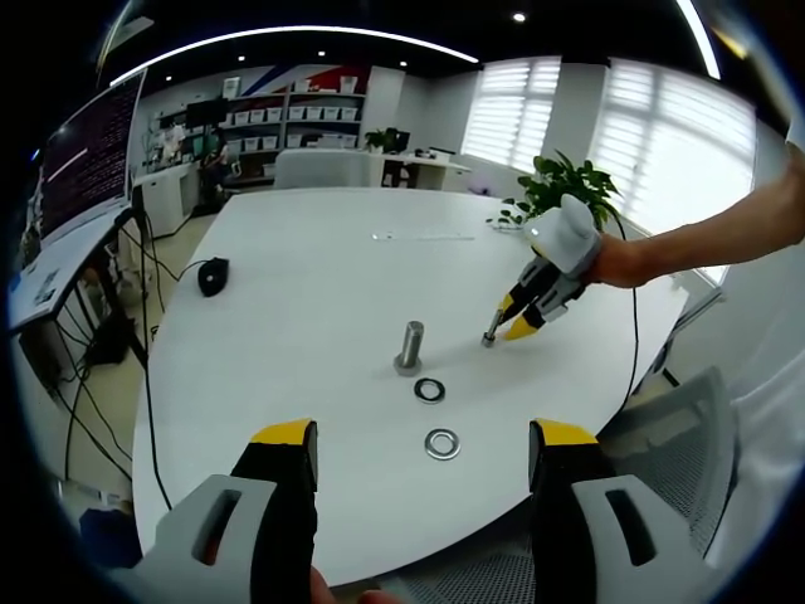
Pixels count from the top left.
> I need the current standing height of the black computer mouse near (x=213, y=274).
I'd say 3.2cm.
